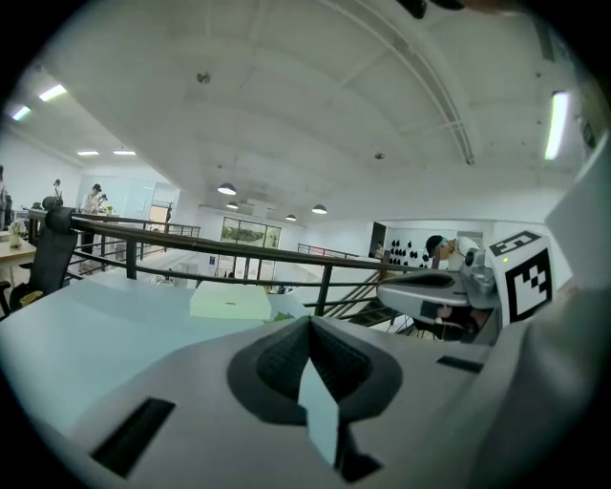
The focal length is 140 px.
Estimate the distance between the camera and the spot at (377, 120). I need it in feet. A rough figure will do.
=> 7
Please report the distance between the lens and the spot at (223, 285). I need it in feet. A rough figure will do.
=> 2
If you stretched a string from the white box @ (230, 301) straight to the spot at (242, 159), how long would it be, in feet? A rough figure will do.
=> 17
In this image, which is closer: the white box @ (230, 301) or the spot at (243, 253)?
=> white box @ (230, 301)
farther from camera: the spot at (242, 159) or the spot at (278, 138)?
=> spot at (242, 159)
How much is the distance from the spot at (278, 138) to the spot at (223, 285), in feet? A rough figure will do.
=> 13
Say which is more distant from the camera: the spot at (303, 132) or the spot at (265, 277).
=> spot at (265, 277)
